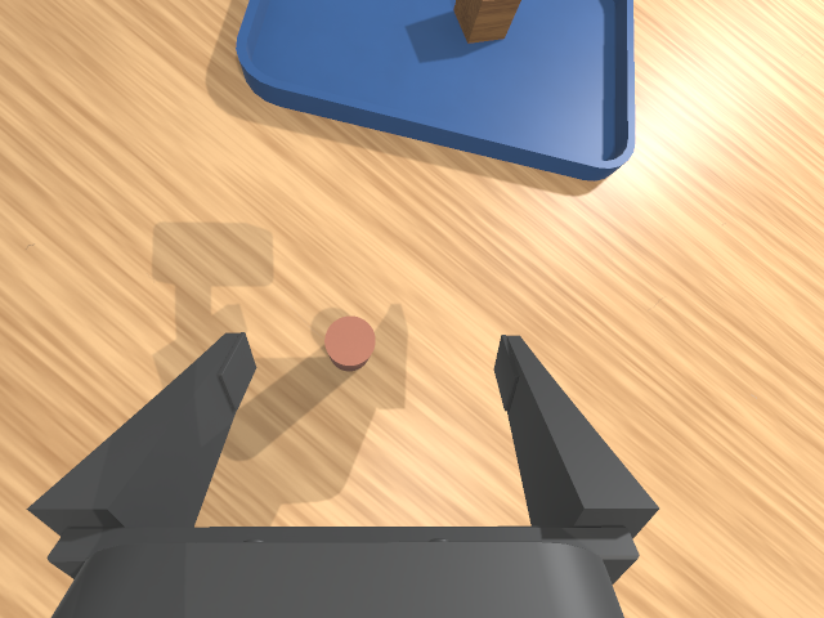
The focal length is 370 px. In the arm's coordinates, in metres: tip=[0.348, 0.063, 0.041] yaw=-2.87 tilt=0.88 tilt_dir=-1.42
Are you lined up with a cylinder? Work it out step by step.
Cylinder: pixel (349, 343)
Spot straight below the gripper: (363, 370)
Gap right in the picture ≈ -0.009 m
Gap up in the picture ≈ 0.011 m
Picture right, in the arm's axes = (cos(yaw), sin(yaw)) = (cos(-2.87), sin(-2.87)) = (-0.963, -0.268)
Picture up, in the arm's axes = (-sin(yaw), cos(yaw)) = (0.268, -0.963)
Move = gap right × picture right + gap up × picture up = -0.009 × (-0.963, -0.268) + 0.011 × (0.268, -0.963) = (0.012, -0.008) m
New position = tip + move = (0.348, 0.063) + (0.012, -0.008) = (0.360, 0.055) m
Distance to move = √(0.012² + (-0.008)²) = 0.014 m
Lined up (within 0.02 m)? 0.014 < 0.02, so yes
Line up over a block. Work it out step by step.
Block: pixel (486, 18)
Spot straight below the gripper: (363, 370)
Gap right in the picture ≈ 0.083 m
Gap up in the picture ≈ 0.270 m
Picture right, in the arm's axes = (cos(yaw), sin(yaw)) = (cos(-2.87), sin(-2.87)) = (-0.963, -0.268)
Picture up, in the arm's axes = (-sin(yaw), cos(yaw)) = (0.268, -0.963)
Move = gap right × picture right + gap up × picture up = 0.083 × (-0.963, -0.268) + 0.270 × (0.268, -0.963) = (-0.008, -0.282) m
New position = tip + move = (0.348, 0.063) + (-0.008, -0.282) = (0.340, -0.219) m
Distance to move = √((-0.008)² + (-0.282)²) = 0.282 m
Lined up before the move (within 0.02 m)? 0.282 ≥ 0.02, so no
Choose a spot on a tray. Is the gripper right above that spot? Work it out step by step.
Tray: pixel (447, 77)
Spot straight below the gripper: (363, 370)
Gap right in the picture ≈ 0.057 m
Gap up in the picture ≈ 0.230 m
Picture right, in the arm's axes = (cos(yaw), sin(yaw)) = (cos(-2.87), sin(-2.87)) = (-0.963, -0.268)
Picture up, in the arm's axes = (-sin(yaw), cos(yaw)) = (0.268, -0.963)
Move = gap right × picture right + gap up × picture up = 0.057 × (-0.963, -0.268) + 0.230 × (0.268, -0.963) = (0.007, -0.237) m
New position = tip + move = (0.348, 0.063) + (0.007, -0.237) = (0.355, -0.174) m
Distance to move = √(0.007² + (-0.237)²) = 0.237 m
Lined up (within 0.02 m)? 0.237 ≥ 0.02, so no
